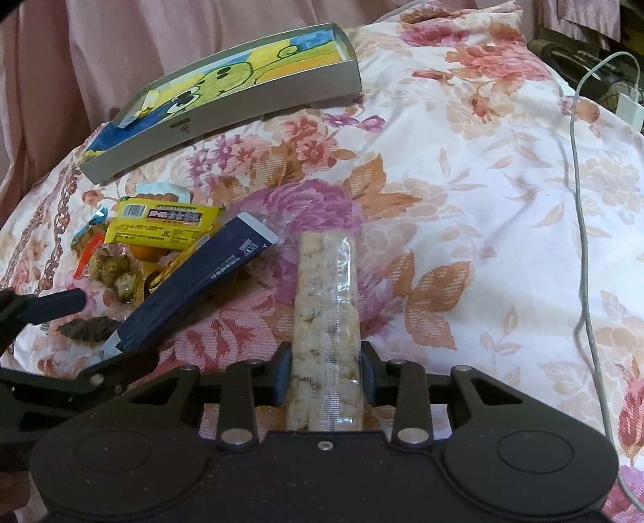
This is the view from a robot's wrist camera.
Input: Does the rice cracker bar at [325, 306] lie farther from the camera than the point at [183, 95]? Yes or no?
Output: No
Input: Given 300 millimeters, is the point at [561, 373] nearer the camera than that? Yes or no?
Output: Yes
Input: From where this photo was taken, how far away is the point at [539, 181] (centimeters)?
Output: 18.2 centimeters or so.
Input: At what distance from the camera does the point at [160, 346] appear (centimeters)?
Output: I'd estimate 17.8 centimeters.
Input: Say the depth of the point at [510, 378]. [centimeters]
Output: It's about 13.0 centimeters away.
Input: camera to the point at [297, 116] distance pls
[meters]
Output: Somewhere near 0.268 meters.
